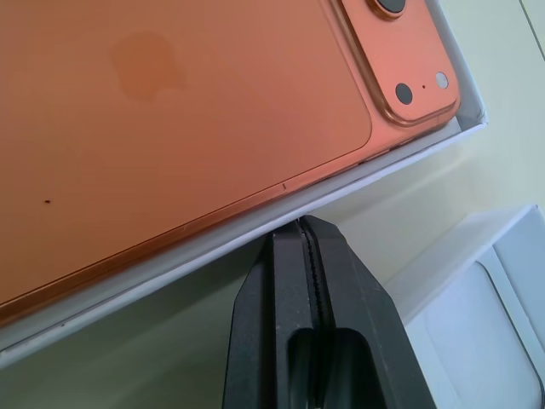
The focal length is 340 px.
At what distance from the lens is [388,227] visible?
11.9cm

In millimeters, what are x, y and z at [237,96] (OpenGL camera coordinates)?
(-8, 26, -81)

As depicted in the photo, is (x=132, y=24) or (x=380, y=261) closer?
(x=132, y=24)

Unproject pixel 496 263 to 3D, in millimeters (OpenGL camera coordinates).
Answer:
(95, -25, -139)

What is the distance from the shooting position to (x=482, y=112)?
117 mm

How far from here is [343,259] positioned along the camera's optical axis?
0.238ft

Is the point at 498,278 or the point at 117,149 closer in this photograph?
the point at 117,149

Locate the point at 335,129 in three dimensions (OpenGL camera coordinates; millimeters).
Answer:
(18, 20, -89)

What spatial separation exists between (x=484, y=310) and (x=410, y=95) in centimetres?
9.2

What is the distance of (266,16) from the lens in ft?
0.290

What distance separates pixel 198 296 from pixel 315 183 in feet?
0.140

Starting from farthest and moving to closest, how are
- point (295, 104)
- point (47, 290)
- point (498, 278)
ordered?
1. point (498, 278)
2. point (295, 104)
3. point (47, 290)

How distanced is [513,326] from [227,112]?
0.144m

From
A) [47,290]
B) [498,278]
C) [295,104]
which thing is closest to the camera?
[47,290]

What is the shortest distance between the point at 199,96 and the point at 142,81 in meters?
0.013

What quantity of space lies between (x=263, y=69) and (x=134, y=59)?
0.031 meters

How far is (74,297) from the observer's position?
6.5 cm

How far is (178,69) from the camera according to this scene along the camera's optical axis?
0.253ft

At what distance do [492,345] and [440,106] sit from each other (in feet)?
0.313

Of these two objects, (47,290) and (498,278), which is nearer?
(47,290)

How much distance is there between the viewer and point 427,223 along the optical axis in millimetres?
128

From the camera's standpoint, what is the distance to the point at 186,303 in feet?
0.289

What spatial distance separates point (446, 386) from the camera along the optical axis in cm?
11.5
